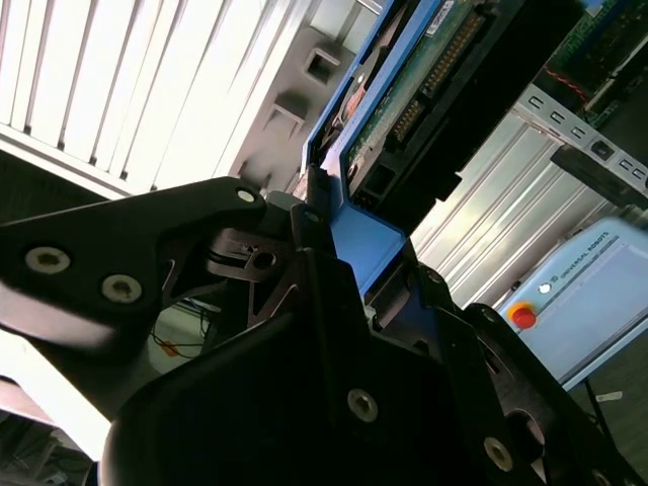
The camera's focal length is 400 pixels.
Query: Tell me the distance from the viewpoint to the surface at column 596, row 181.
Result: 35.4 cm
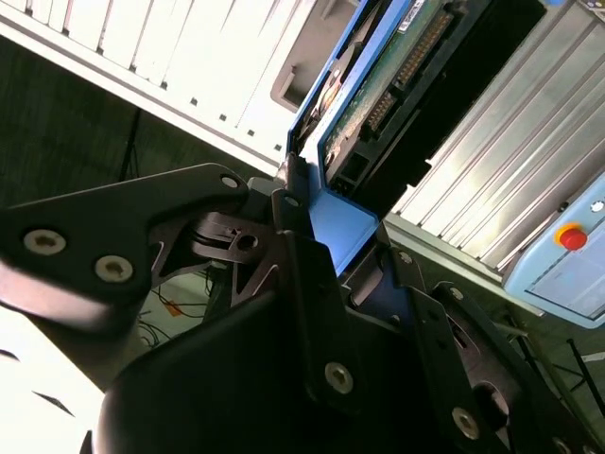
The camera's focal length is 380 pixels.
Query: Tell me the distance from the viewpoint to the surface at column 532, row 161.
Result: 49.9 cm
